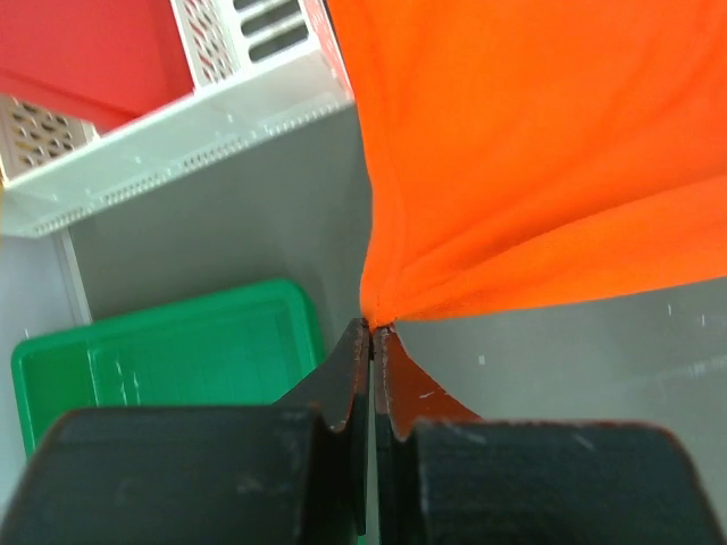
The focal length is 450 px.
[INFO] the point at (329, 107) range from camera (cm): 34.6
[INFO] camera range to the point at (35, 390) (cm): 34.7
[INFO] the point at (684, 94) distance to camera (cm): 25.2
[INFO] sensor-to-point at (26, 299) distance (cm): 40.6
